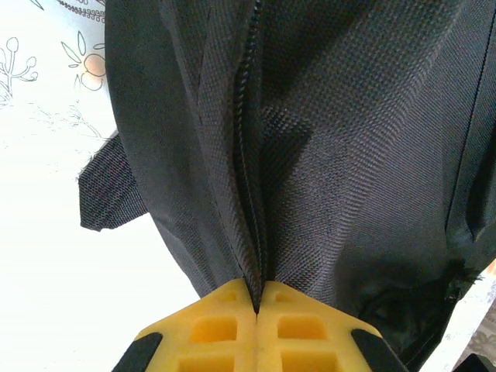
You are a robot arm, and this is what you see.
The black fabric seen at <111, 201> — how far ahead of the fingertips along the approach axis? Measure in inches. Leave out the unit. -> 3.1
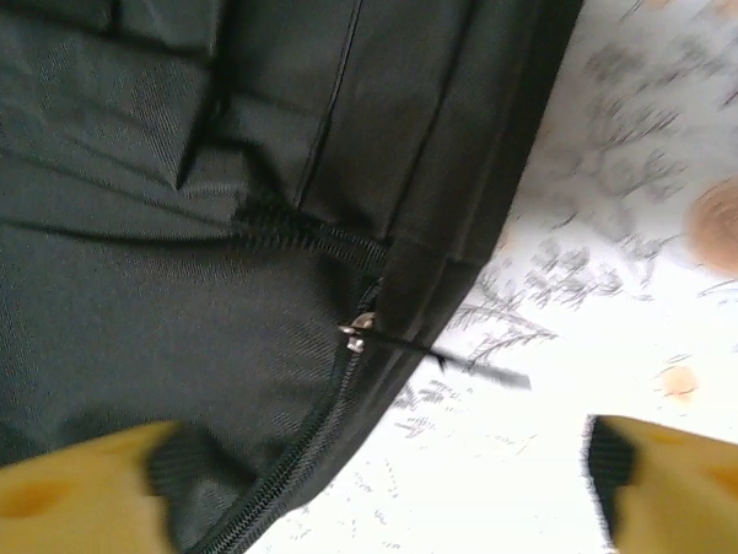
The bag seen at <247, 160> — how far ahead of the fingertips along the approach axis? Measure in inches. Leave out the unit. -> 3.8
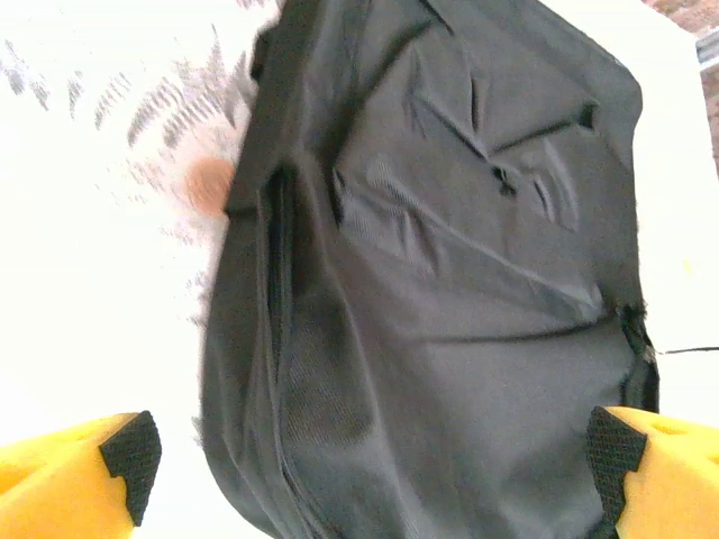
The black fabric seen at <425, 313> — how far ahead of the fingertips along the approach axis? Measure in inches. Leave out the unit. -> 5.4
